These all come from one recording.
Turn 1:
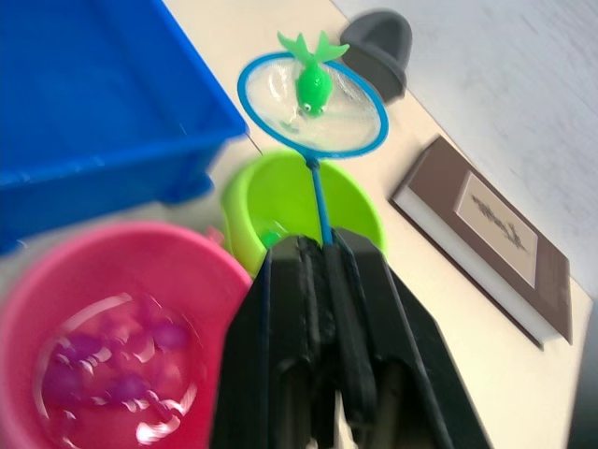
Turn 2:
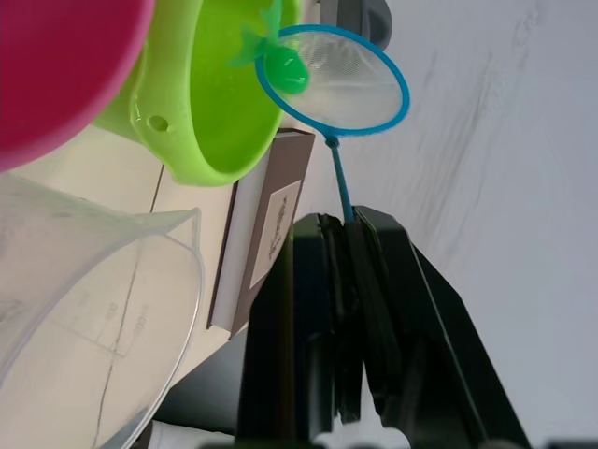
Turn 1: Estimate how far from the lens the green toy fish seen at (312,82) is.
17.6 centimetres
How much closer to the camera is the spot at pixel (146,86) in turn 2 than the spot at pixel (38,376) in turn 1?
5.3 centimetres
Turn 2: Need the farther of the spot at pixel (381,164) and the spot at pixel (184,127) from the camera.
The spot at pixel (381,164)
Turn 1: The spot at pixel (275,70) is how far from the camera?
17.0 centimetres
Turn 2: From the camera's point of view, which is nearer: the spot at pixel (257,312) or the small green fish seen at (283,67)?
The spot at pixel (257,312)
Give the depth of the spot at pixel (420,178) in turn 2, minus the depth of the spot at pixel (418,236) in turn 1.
20.7 centimetres
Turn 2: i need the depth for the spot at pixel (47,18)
11.5 centimetres
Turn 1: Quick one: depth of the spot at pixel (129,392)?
19.8 centimetres
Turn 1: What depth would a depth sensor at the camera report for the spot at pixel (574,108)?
51.7 centimetres
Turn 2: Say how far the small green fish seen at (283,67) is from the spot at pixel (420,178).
51.7 centimetres
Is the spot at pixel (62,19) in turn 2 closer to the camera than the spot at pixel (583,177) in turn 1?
Yes
